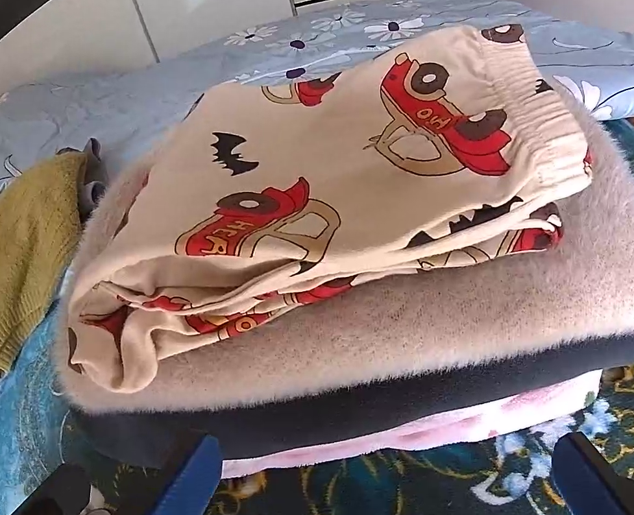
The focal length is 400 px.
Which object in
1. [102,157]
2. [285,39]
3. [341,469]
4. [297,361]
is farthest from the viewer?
[285,39]

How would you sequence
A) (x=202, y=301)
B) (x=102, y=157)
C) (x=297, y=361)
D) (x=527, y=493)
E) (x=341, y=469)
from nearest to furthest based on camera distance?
1. (x=202, y=301)
2. (x=297, y=361)
3. (x=527, y=493)
4. (x=341, y=469)
5. (x=102, y=157)

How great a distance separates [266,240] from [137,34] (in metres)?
1.760

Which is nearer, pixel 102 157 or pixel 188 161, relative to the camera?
pixel 188 161

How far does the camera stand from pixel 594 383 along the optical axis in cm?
19.7

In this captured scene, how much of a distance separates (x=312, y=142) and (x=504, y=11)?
3.039 feet

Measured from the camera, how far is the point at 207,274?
147mm

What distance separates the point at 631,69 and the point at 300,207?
0.601 m

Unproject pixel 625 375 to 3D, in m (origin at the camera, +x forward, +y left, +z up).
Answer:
(0.215, -0.222, -0.079)

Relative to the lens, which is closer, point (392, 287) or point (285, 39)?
point (392, 287)

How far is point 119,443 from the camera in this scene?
21.8 centimetres

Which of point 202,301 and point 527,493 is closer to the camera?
point 202,301

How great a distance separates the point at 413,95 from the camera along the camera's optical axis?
191 mm

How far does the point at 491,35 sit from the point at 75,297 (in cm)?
23.4

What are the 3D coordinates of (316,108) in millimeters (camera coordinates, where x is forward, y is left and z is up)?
(223, 3, 87)

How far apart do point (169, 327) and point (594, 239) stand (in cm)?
18.4

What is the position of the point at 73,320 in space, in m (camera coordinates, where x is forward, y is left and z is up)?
(0.159, 0.114, -0.023)

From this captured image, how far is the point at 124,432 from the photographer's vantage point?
0.204 meters

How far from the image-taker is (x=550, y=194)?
13.1 centimetres

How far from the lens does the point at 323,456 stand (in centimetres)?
22.4

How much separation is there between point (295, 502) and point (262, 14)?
5.653ft

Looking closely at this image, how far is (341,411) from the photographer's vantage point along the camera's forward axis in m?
0.174

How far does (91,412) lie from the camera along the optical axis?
191 mm
